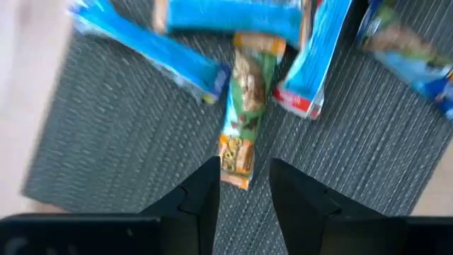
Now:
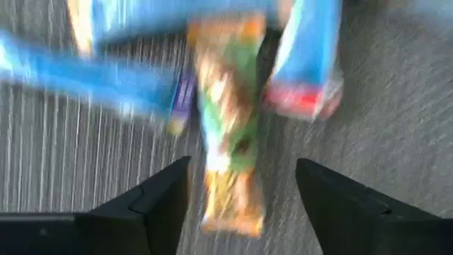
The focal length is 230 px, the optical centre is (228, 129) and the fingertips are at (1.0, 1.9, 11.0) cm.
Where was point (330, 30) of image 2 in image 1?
[326, 64]
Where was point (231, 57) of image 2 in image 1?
[257, 63]
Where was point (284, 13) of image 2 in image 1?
[298, 45]
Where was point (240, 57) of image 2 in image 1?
[263, 65]
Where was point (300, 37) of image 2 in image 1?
[306, 63]
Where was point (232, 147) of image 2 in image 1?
[244, 124]
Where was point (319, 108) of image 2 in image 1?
[306, 114]
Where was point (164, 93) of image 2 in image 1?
[207, 74]
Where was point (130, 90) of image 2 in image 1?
[185, 65]
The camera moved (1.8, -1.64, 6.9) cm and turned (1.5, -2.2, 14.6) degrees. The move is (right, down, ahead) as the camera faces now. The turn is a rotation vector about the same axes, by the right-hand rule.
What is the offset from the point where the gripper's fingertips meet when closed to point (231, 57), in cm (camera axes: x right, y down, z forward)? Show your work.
Same point in image 1: (257, 63)
Lens distortion: small
Corrected for the turn = (257, 63) rotated by (-1.5, 2.2, -14.6) degrees = (249, 63)
Disparity in x = 249 − 231 = 18 px
Pixels from centre = 249 − 228 = 21 px
Depth = (focal length × move right − pixels from centre × move ahead) / disparity = (230 × 1.8 − 21 × 6.9) / 18 = (414 − 144.9) / 18 = 269.1 / 18 = 15.0 cm
Right of the camera = (x − centre x) × depth / focal length = (231 − 228) × 15.0 / 230 = 0.2 cm
Down from the camera = (y − centre y) × depth / focal length = (57 − 129) × 15.0 / 230 = -4.7 cm
Offset = (right, down, depth) − fingertips = (0.2, -4.7, 15.0) − (1.0, 1.9, 11.0) = (-0.8, -6.6, 4.0) cm
Between the fingers? no
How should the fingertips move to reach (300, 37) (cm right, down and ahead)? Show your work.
Same point in image 1: (306, 63)
Lens distortion: small, but the shift is too small to rely on once the turn is undone
Estimated depth ≈ 14.1 cm
Right of the camera = (x − centre x) × depth / focal length = (300 − 228) × 14.1 / 230 = 4.4 cm
Down from the camera = (y − centre y) × depth / focal length = (37 − 129) × 14.1 / 230 = -5.6 cm
Offset = (right, down, depth) − fingertips = (4.4, -5.6, 14.1) − (1.0, 1.9, 11.0) = (3.4, -7.5, 3.1) cm
Between the fingers? no
